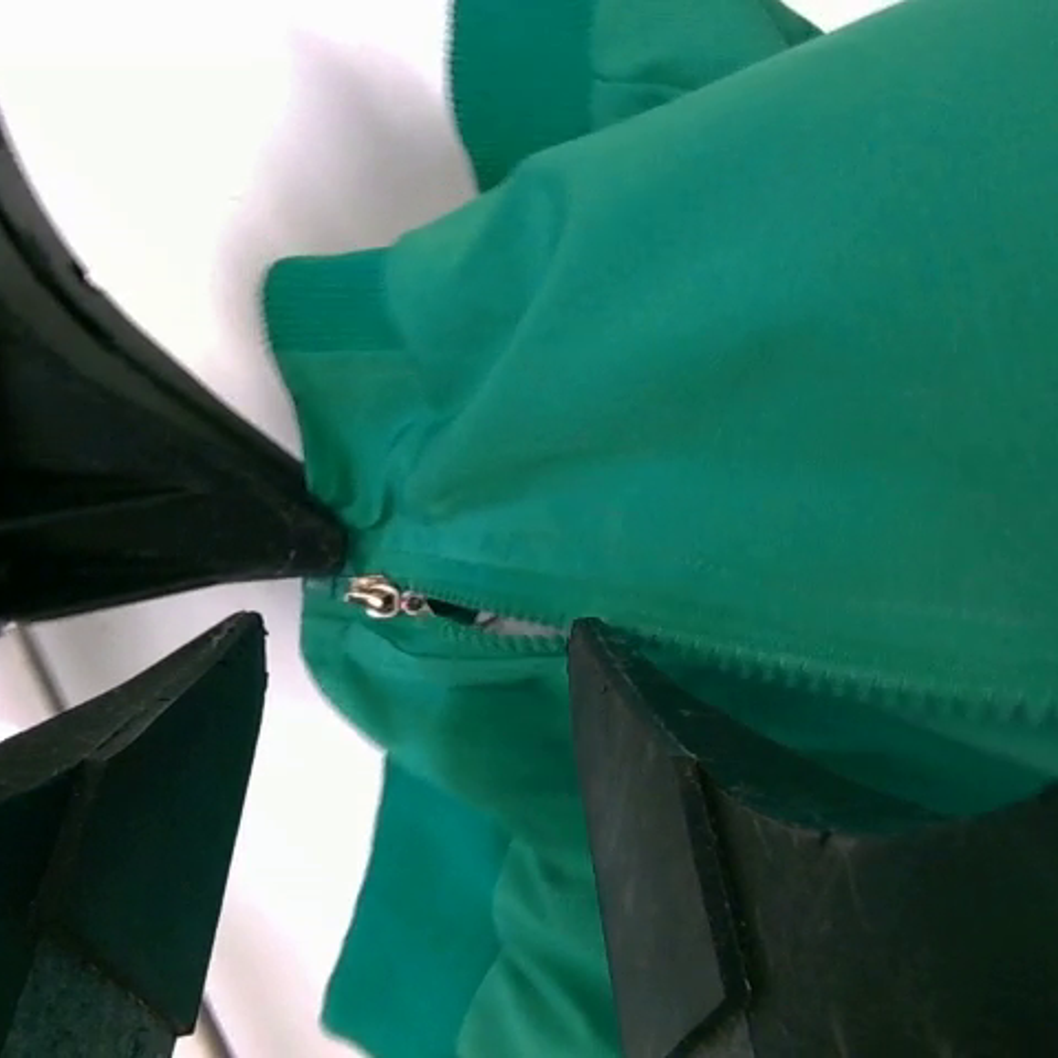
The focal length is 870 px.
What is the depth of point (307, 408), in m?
0.194
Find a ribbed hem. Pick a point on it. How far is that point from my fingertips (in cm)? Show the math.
Where the fingertips would meet: at (413, 634), depth ≈ 14.9 cm
Ribbed hem: at (523, 71), depth ≈ 17.1 cm
Ahead = object depth - fingertip depth = 17.1 - 14.9 = 2.2 cm
Right of the fingertips ≈ 2.1 cm
Down from the fingertips ≈ -10.9 cm
Distance = sqrt(ahead^2 + right^2 + down^2) = sqrt(2.2^2 + 2.1^2 + (-10.9)^2) = 11.3 cm
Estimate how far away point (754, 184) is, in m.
0.126
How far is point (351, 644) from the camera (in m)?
0.202
